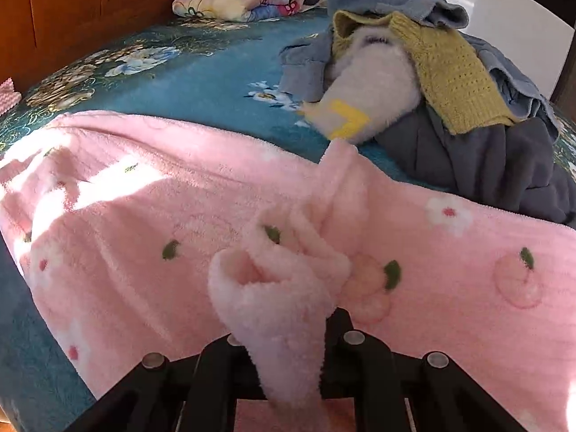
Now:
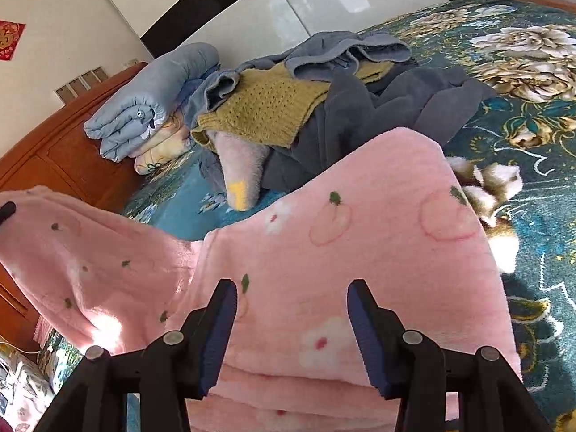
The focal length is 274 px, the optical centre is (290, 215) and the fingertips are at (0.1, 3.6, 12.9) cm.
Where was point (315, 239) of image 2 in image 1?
[502, 289]
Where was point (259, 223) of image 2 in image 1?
[421, 201]
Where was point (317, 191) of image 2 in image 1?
[505, 228]
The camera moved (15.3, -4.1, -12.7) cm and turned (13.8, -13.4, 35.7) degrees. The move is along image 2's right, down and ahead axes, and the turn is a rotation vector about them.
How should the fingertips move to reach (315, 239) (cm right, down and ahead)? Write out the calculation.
Match in image 1: (502, 289)
Lens distortion: too large to triangulate
Estimated depth ≈ 21.3 cm
Right of the camera = (x - centre x) · depth / focal length = (315 - 290) · 21.3 / 274 = 1.9 cm
Down from the camera = (y - centre y) · depth / focal length = (239 - 215) · 21.3 / 274 = 1.9 cm
From the fingertips = (right, down, depth) - fingertips = (1.9, 1.9, 21.3) - (0.1, 3.6, 12.9) = (1.8, -1.7, 8.4) cm
Is that point where the fingertips would close? no
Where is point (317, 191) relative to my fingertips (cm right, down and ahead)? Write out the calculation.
Match in image 1: (505, 228)
Lens distortion: too large to triangulate
Estimated depth ≈ 24.3 cm
Right of the camera = (x - centre x) · depth / focal length = (317 - 290) · 24.3 / 274 = 2.4 cm
Down from the camera = (y - centre y) · depth / focal length = (191 - 215) · 24.3 / 274 = -2.1 cm
From the fingertips = (right, down, depth) - fingertips = (2.4, -2.1, 24.3) - (0.1, 3.6, 12.9) = (2.3, -5.7, 11.4) cm
Is that point where the fingertips would close? no
